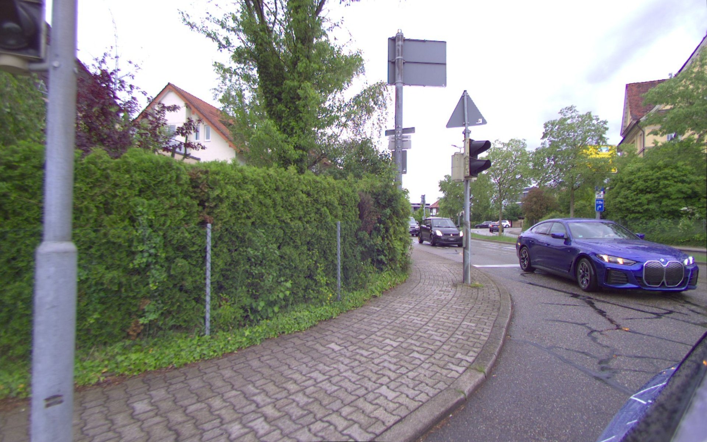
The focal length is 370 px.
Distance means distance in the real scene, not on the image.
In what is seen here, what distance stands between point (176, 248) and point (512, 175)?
24.1 m

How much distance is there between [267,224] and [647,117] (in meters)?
14.1

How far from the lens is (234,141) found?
26.5 feet

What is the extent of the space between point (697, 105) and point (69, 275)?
15.2 metres

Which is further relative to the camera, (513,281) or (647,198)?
(647,198)

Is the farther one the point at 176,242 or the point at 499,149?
the point at 499,149

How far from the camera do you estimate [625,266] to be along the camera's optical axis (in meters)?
6.72

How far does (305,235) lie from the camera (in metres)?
5.45

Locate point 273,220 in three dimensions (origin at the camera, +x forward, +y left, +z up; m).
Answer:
(4.95, 1.02, -0.05)

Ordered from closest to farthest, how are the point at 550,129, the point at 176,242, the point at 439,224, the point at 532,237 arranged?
the point at 176,242 < the point at 532,237 < the point at 550,129 < the point at 439,224

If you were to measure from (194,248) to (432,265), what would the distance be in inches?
287

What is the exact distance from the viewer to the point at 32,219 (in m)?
3.22

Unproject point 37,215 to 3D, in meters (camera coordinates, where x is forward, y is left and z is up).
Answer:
(3.23, 2.75, 0.01)

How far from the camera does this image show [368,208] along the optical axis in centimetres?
701

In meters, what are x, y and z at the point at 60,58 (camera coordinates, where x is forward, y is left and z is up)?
(1.83, 1.44, 0.76)

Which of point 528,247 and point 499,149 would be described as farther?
point 499,149

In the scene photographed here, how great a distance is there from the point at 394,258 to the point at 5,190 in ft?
19.7

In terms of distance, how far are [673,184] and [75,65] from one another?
33931 millimetres

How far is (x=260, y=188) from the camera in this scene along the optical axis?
4.85m

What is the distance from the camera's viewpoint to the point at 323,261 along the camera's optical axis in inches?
227

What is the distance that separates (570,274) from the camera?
26.8ft

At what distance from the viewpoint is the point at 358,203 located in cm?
696

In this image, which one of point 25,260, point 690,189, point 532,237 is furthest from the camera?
point 690,189
